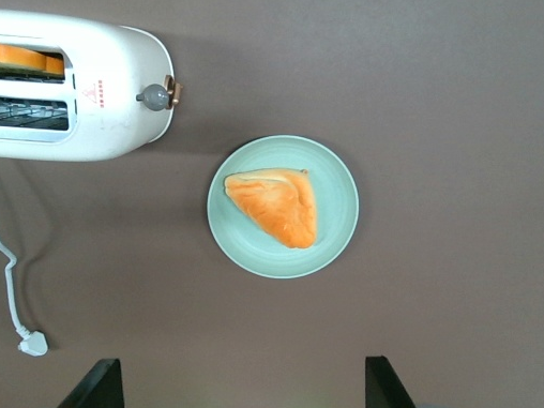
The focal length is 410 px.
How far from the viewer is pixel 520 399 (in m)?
0.654

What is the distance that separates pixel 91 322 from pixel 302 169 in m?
0.391

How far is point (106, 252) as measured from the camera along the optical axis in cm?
58.2

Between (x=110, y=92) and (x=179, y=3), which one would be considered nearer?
(x=110, y=92)

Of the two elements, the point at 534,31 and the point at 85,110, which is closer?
the point at 85,110

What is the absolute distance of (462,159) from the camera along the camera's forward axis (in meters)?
0.541

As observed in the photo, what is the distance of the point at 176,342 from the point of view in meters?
0.625

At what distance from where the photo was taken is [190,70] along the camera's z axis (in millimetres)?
510

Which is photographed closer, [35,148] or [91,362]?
[35,148]

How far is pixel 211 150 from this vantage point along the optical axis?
0.540 m

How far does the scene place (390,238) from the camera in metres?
0.574

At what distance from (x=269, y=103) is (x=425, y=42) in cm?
20.3

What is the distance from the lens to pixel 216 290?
0.599 metres

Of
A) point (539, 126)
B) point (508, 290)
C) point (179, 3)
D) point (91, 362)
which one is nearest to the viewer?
point (179, 3)

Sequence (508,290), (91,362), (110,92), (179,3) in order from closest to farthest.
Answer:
(110,92), (179,3), (508,290), (91,362)

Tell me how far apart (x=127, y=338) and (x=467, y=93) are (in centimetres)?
58.9

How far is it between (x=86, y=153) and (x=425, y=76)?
1.312 feet

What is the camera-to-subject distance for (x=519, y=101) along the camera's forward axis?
519 mm

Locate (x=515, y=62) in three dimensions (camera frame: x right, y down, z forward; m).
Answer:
(0.299, -0.174, 0.505)

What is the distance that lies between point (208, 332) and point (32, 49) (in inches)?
17.06

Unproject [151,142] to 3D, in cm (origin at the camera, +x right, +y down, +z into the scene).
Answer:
(-15.6, -7.9, 53.7)

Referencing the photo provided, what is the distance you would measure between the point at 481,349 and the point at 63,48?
67.4 cm

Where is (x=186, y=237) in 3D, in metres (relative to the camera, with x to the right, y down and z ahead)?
(-0.119, 0.046, 0.575)
